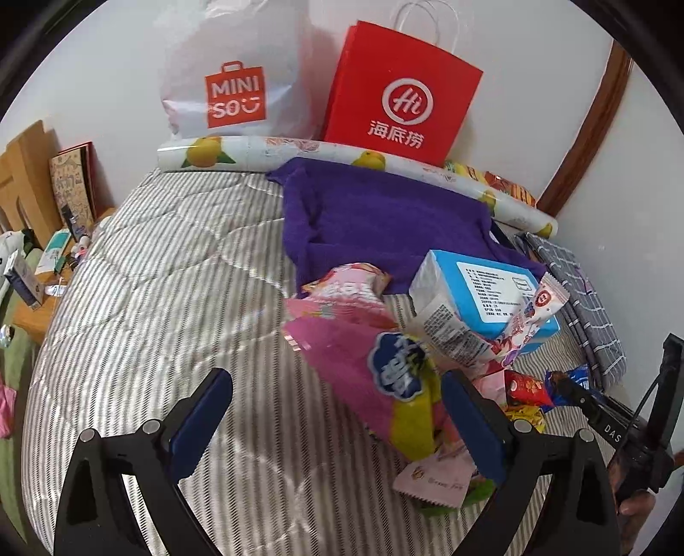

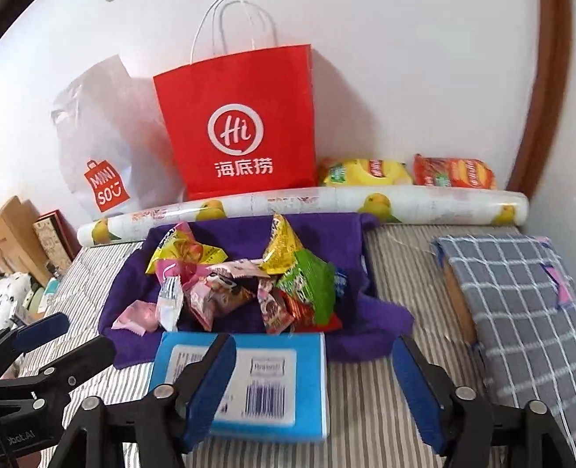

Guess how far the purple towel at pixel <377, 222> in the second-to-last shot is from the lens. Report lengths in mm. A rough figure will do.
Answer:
324 millimetres
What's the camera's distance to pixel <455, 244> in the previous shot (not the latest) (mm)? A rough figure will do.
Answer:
342 millimetres
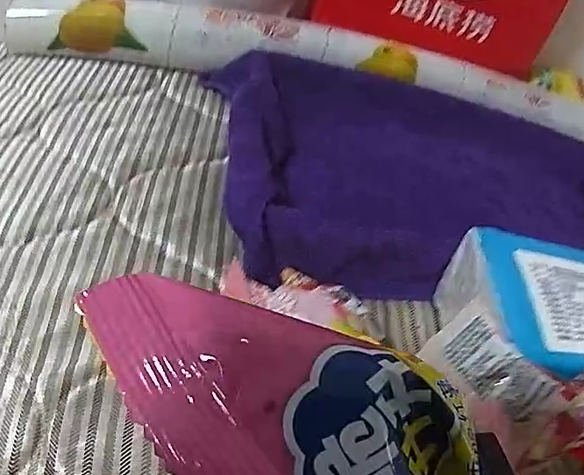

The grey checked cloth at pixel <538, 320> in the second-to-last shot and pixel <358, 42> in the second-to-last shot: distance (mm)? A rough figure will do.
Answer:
490 millimetres
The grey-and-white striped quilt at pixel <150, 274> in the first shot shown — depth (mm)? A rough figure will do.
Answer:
202 millimetres
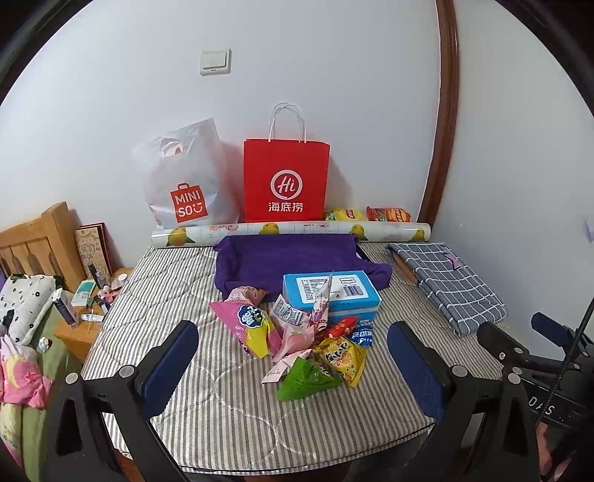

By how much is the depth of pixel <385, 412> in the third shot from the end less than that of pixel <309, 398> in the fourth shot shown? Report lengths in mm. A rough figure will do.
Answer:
64 millimetres
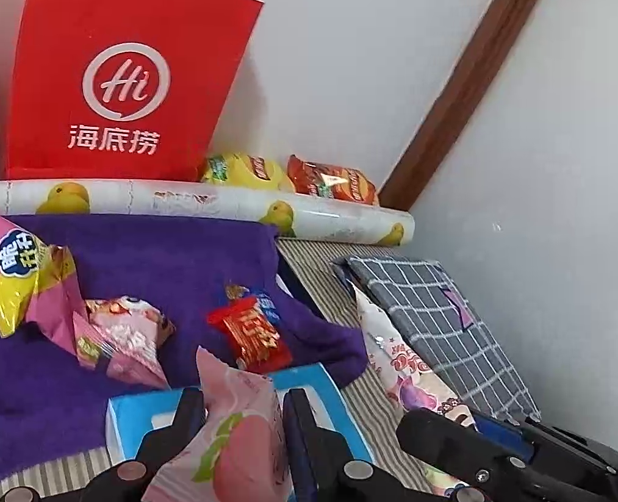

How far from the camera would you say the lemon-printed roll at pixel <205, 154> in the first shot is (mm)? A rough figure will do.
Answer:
300 millimetres
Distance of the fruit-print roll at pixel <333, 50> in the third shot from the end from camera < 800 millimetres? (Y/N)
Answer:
Y
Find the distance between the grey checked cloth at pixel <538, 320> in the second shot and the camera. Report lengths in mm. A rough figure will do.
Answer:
208 millimetres
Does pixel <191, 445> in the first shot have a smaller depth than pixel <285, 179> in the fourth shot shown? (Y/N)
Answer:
Y
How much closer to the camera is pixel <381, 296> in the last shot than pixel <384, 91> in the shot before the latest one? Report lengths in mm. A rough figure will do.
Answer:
120 millimetres
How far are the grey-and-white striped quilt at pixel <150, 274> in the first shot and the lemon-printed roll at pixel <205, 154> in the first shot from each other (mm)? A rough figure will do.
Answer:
206 millimetres
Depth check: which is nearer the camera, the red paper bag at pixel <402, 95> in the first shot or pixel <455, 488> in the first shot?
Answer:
pixel <455, 488> in the first shot
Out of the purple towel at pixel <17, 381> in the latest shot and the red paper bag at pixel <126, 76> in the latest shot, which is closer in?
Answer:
the purple towel
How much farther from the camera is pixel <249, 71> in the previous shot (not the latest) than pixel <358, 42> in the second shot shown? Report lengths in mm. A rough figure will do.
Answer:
115 millimetres
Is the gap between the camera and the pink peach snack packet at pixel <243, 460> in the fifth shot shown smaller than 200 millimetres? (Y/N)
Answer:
Y
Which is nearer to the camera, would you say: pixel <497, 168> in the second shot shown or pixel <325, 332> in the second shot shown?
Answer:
pixel <325, 332> in the second shot shown
